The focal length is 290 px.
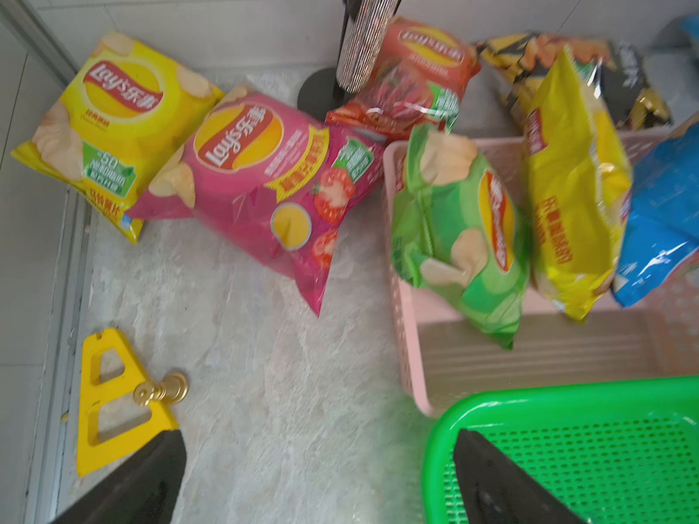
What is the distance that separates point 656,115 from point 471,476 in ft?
1.746

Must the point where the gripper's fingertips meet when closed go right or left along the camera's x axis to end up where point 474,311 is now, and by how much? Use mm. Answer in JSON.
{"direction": "right", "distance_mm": 118}

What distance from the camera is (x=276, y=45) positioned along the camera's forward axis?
42.5 centimetres

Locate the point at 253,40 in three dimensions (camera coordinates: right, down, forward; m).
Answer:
(-0.139, -0.295, 0.414)

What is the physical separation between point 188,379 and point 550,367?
1.331 ft

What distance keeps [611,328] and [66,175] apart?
641 millimetres

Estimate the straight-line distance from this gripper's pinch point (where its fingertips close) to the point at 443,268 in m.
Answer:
0.157

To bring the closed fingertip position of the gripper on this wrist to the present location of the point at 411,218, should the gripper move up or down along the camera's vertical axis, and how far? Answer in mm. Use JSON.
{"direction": "up", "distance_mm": 86}

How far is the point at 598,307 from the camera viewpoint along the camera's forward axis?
0.380 metres

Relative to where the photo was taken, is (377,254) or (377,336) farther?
(377,254)

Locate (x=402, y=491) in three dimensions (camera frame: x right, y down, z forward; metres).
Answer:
(0.052, 0.219, 0.298)

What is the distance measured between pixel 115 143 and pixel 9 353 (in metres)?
0.237

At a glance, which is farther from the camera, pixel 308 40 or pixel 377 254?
pixel 308 40

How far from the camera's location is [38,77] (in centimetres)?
31.4

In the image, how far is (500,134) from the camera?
440mm

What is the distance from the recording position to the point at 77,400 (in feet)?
0.919

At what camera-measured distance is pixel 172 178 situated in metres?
0.266

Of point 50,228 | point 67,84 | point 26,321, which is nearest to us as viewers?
point 26,321

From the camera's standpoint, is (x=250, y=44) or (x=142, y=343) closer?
(x=142, y=343)

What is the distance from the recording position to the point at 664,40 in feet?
1.745

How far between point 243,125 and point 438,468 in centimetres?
32.7

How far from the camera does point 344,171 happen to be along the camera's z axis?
0.936 ft

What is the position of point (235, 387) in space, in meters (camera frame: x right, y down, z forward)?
(-0.125, 0.128, 0.304)

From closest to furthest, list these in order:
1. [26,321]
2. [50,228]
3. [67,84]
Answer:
[26,321]
[50,228]
[67,84]

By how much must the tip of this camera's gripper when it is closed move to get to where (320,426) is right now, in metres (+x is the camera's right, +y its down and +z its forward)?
(-0.023, 0.111, 0.212)

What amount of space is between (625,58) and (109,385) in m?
0.679

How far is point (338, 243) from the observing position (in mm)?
365
